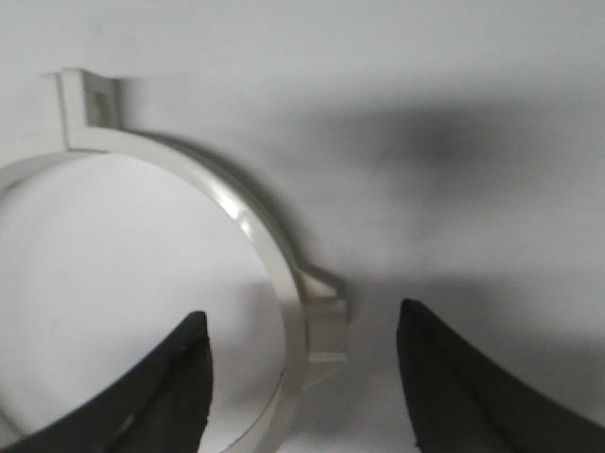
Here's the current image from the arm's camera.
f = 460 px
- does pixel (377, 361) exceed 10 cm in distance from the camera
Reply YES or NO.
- YES.
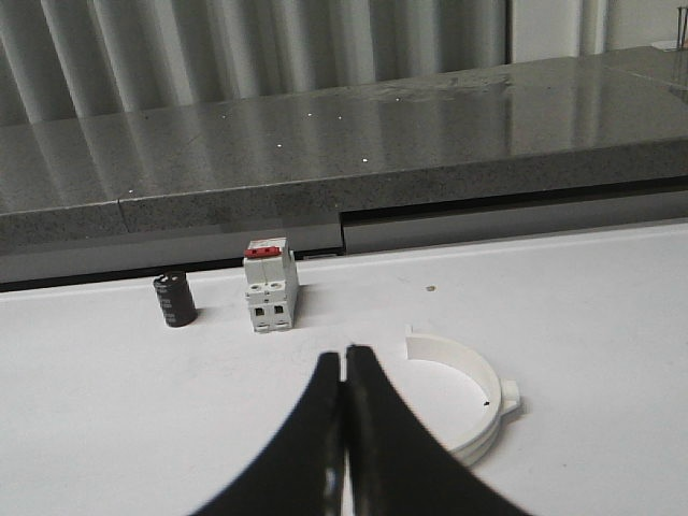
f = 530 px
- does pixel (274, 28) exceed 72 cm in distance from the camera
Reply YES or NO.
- YES.
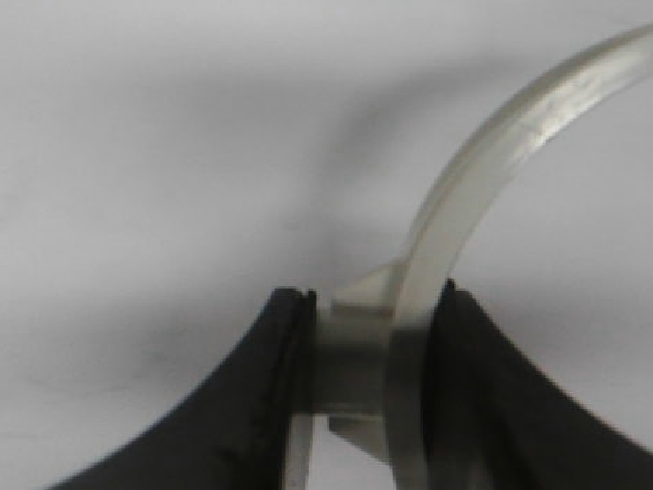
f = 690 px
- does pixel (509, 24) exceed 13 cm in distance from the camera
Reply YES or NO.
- YES.
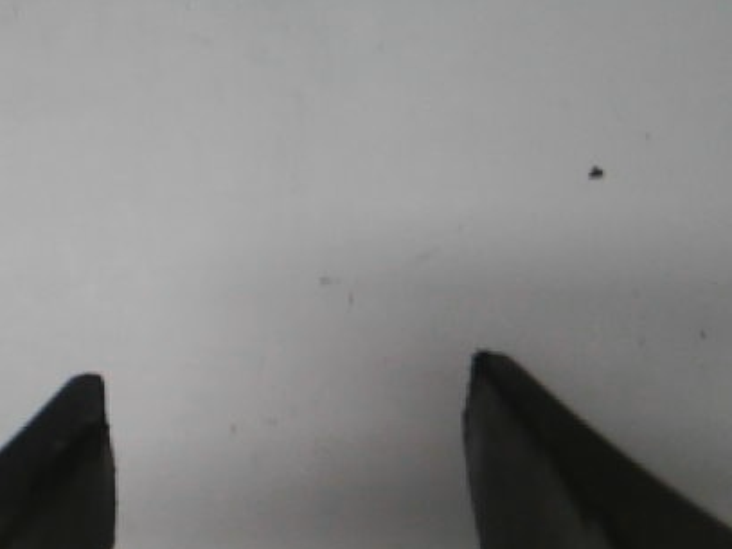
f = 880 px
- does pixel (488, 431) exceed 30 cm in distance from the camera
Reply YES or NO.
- NO.
